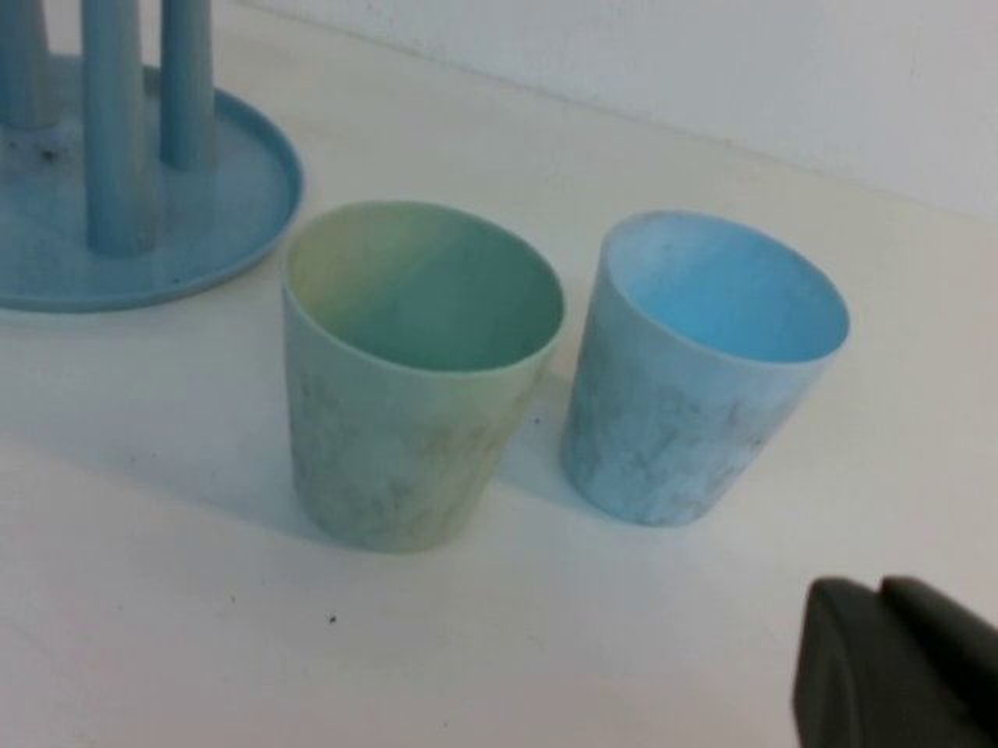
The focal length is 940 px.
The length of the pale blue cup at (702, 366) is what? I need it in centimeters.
Roughly 10.4 centimeters
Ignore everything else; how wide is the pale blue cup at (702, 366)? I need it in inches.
Roughly 2.7 inches
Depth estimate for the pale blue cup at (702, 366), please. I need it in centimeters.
Roughly 26.2 centimeters
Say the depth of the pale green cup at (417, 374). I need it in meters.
Roughly 0.227 meters
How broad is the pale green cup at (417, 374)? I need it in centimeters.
Roughly 6.7 centimeters
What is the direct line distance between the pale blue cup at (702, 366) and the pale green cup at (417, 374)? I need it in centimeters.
Roughly 8.4 centimeters
